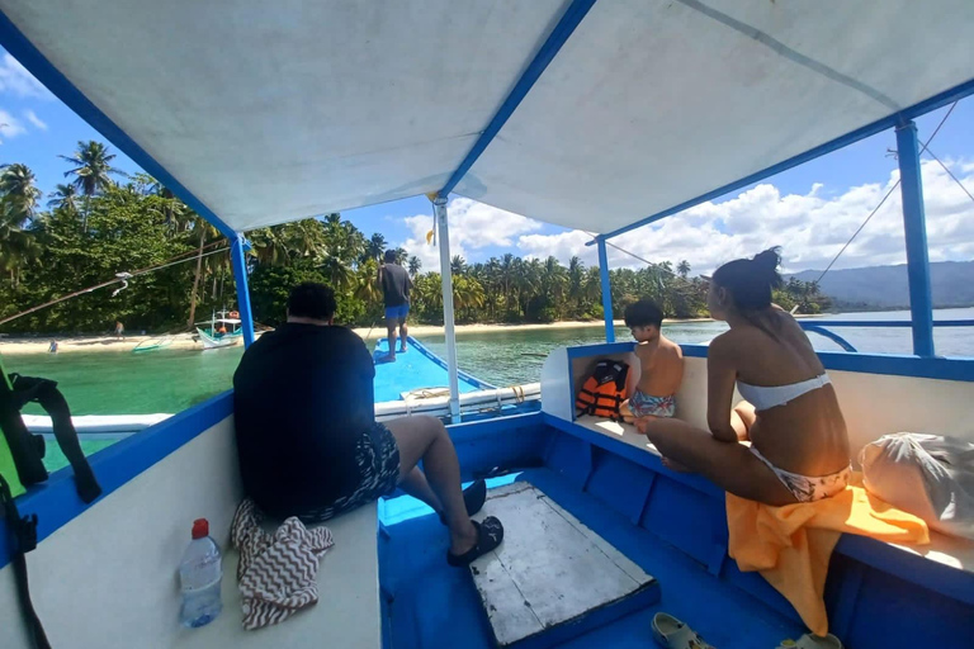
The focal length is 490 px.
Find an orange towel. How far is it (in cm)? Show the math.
Location: (811, 541)
Edges: (732, 557), (922, 521)
Apparent span = √((922 - 732)² + (557 - 521)²) = 193 px
Actual span ≈ 55.5 cm
Distance from the camera = focal length · actual span / apparent span = 490 · 55.5 / 193 = 140.9 cm
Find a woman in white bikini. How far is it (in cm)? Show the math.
Location: (770, 403)
Edges: (742, 259), (775, 505)
Apparent span = √((775 - 742)² + (505 - 259)²) = 248 px
Actual span ≈ 76.4 cm
Distance from the camera = focal length · actual span / apparent span = 490 · 76.4 / 248 = 151.0 cm
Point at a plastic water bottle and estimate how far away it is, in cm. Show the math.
Location: (201, 578)
Edges: (198, 626), (203, 519)
Apparent span = √((203 - 198)² + (626 - 519)²) = 107 px
Actual span ≈ 26.4 cm
Distance from the camera = focal length · actual span / apparent span = 490 · 26.4 / 107 = 120.9 cm
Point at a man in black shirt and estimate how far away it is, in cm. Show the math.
Location: (340, 432)
Edges: (246, 351), (485, 552)
Apparent span = √((485 - 246)² + (552 - 351)²) = 312 px
Actual span ≈ 94.3 cm
Distance from the camera = focal length · actual span / apparent span = 490 · 94.3 / 312 = 148.1 cm
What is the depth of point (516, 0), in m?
1.504
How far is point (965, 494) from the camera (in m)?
1.259
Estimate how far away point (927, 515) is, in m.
1.296
